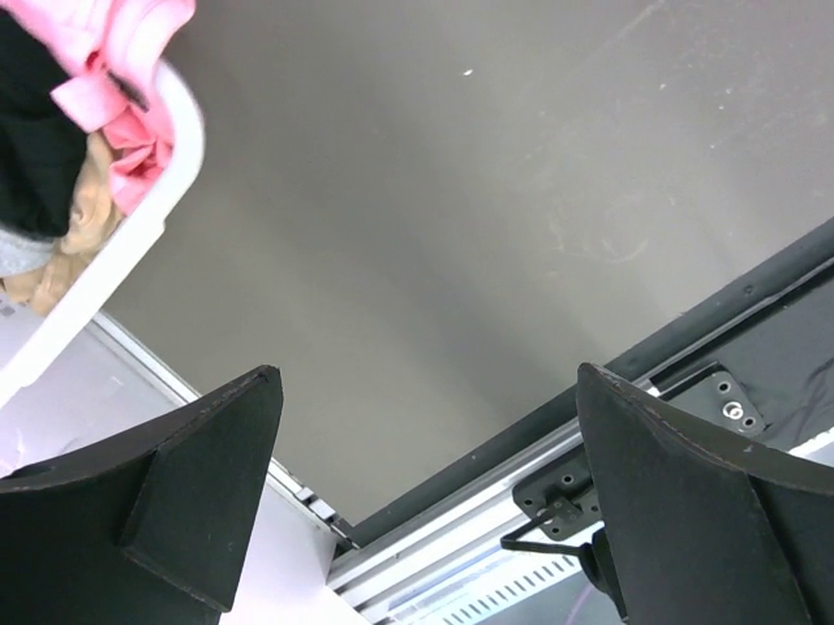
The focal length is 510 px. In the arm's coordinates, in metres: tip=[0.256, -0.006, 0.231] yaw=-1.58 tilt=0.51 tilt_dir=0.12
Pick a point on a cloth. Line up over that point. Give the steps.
Cloth: at (108, 42)
Going straight down, the gripper lands at: (452, 229)
Error right in the image ≈ -0.143 m
Error up in the image ≈ 0.105 m
Image right, in the arm's axes = (cos(yaw), sin(yaw)) = (cos(-1.58), sin(-1.58)) = (-0.009, -1.000)
Image up, in the arm's axes = (-sin(yaw), cos(yaw)) = (1.000, -0.009)
Move = error right * image right + error up * image up = -0.143 * (-0.009, -1.000) + 0.105 * (1.000, -0.009) = (0.106, 0.142) m
New position = tip + move = (0.256, -0.006) + (0.106, 0.142) = (0.362, 0.136) m
Distance to move = sqrt(0.106^2 + 0.142^2) = 0.177 m
Already lined up (within 0.02 m)? 0.177 >= 0.02, so no
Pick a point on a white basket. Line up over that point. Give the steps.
White basket: at (33, 341)
Going straight down, the gripper lands at: (452, 229)
Error right in the image ≈ -0.226 m
Error up in the image ≈ -0.039 m
Image right, in the arm's axes = (cos(yaw), sin(yaw)) = (cos(-1.58), sin(-1.58)) = (-0.009, -1.000)
Image up, in the arm's axes = (-sin(yaw), cos(yaw)) = (1.000, -0.009)
Move = error right * image right + error up * image up = -0.226 * (-0.009, -1.000) + (-0.039) * (1.000, -0.009) = (-0.037, 0.226) m
New position = tip + move = (0.256, -0.006) + (-0.037, 0.226) = (0.219, 0.220) m
Distance to move = sqrt((-0.037)^2 + 0.226^2) = 0.229 m
Already lined up (within 0.02 m)? 0.229 >= 0.02, so no
